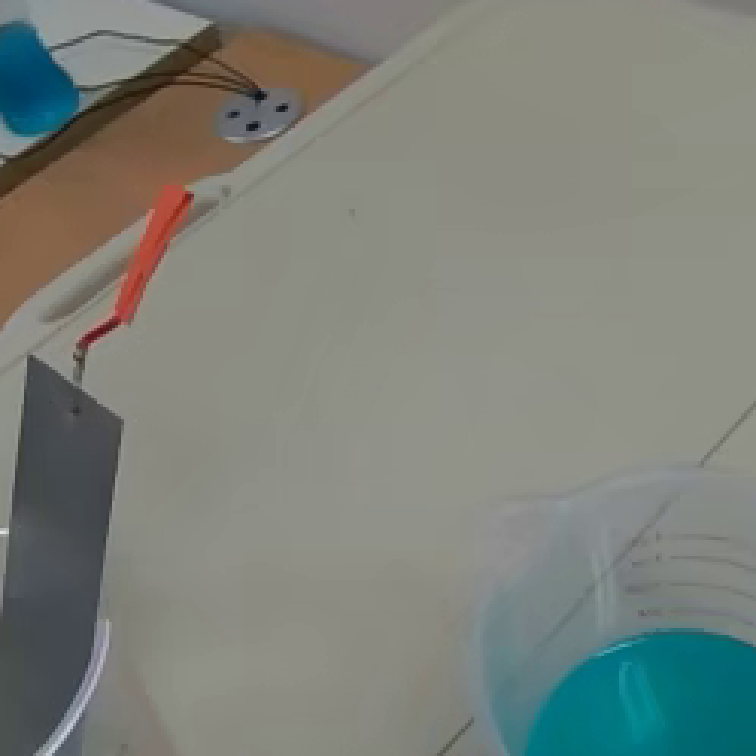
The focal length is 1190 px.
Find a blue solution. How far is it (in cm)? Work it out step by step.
Pixel: (34, 98)
Opposite edges: (0, 26), (52, 129)
Apparent span = √((52 - 0)² + (129 - 26)²) = 115 px
Physical span ≈ 9.1 cm
Distance = focal length · physical span / apparent span = 1190 · 9.1 / 115 = 94.2 cm
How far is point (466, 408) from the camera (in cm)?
41.9
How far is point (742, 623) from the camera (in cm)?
29.3
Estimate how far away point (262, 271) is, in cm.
48.9
